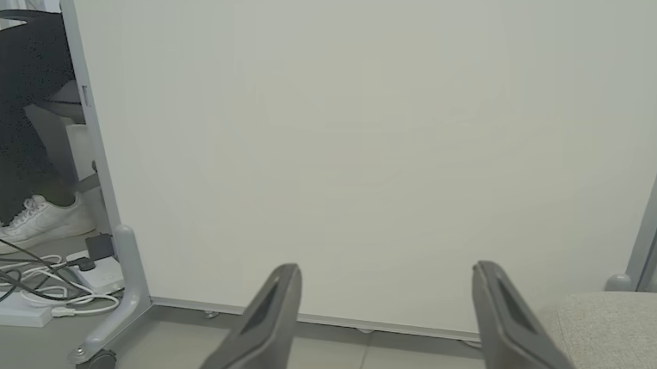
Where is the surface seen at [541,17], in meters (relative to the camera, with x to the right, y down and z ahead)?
(0.300, -0.237, 0.577)

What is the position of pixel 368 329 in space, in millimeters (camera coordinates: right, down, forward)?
(79, 291, 836)

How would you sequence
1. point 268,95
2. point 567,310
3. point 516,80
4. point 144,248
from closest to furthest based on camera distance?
1. point 567,310
2. point 516,80
3. point 268,95
4. point 144,248

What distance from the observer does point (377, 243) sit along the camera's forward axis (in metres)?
0.76

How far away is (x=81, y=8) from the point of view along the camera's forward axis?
28.36 inches

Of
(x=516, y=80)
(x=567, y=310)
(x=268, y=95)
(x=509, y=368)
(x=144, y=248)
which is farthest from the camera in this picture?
(x=144, y=248)

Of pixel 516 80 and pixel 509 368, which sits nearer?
pixel 509 368

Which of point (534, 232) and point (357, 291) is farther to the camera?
point (357, 291)

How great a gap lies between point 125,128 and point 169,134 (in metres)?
0.08

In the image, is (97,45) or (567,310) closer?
(567,310)

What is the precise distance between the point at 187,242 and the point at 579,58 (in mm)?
747

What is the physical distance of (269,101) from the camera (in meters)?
0.71

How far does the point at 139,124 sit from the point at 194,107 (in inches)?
4.34

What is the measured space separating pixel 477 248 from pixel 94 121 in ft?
2.31

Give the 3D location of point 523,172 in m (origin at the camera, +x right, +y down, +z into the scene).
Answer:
(0.314, -0.020, 0.658)

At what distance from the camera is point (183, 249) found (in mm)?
855

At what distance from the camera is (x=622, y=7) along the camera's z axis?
1.804 ft

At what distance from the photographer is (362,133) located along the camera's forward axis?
0.69 m

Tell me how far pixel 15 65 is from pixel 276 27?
0.92 metres

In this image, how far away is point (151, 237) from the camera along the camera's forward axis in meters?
0.86

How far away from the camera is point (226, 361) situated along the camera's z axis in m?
0.08

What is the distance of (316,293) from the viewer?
82.5 centimetres

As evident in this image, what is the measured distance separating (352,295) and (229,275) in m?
0.25
